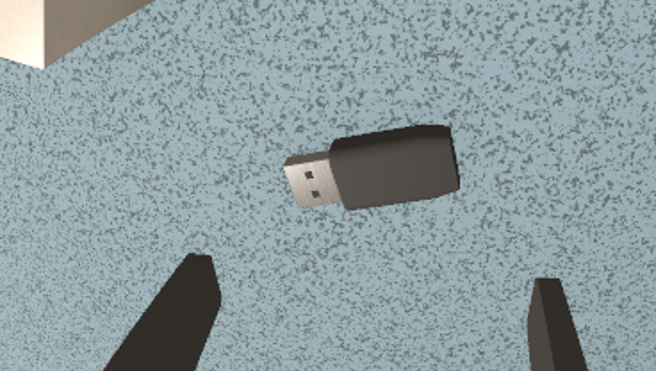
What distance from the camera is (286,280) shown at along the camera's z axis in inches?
6.17

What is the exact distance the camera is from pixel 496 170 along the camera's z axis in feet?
0.407

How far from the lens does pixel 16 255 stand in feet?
0.588

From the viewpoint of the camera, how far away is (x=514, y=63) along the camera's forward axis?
0.358 ft

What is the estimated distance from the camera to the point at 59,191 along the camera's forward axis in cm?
15.6

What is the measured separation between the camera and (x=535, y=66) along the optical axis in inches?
4.27

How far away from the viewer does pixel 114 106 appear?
13.5 cm
